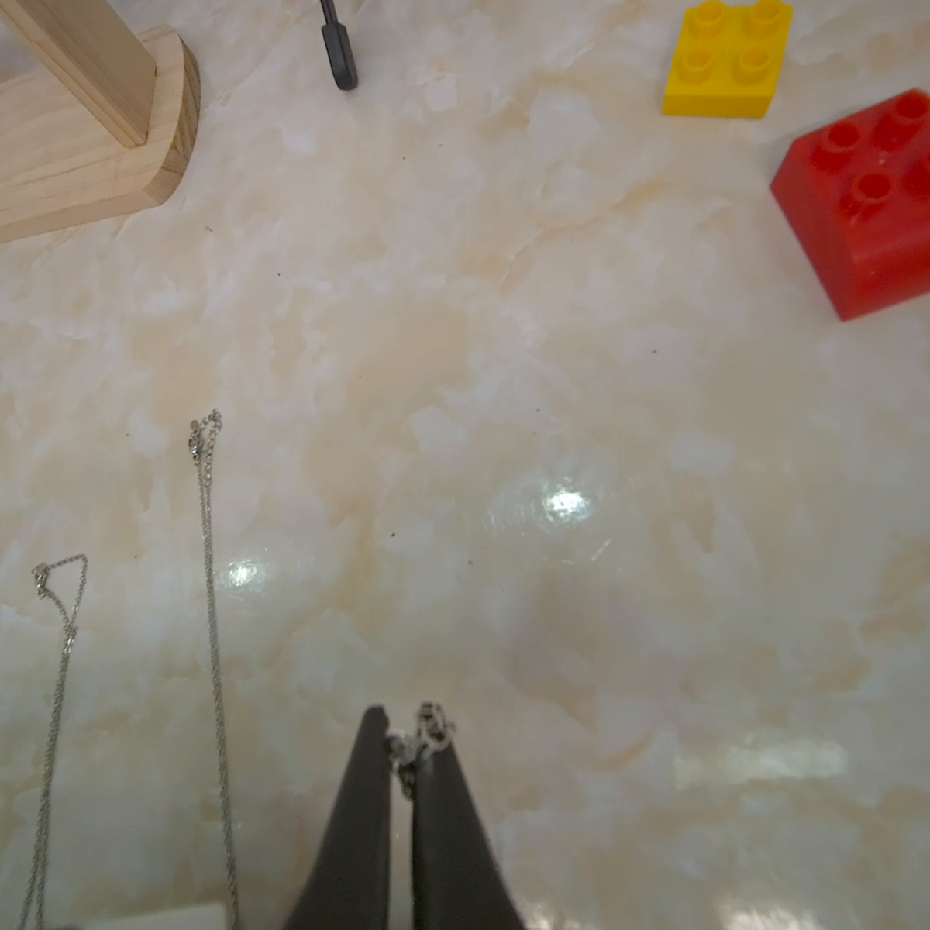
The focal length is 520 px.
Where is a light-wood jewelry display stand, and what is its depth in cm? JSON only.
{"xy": [48, 153], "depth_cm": 26.6}
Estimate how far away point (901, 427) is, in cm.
14.5
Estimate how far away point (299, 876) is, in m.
0.169
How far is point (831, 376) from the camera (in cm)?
15.2
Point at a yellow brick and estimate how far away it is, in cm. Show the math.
Location: (730, 49)
Opposite edges: (676, 47), (780, 69)
Size in the image = √((780 − 676)² + (69 − 47)²) = 106 px
Physical size ≈ 3.3 cm
Depth = focal length × physical size / size in the image = 520 × 3.3 / 106 = 16.2 cm
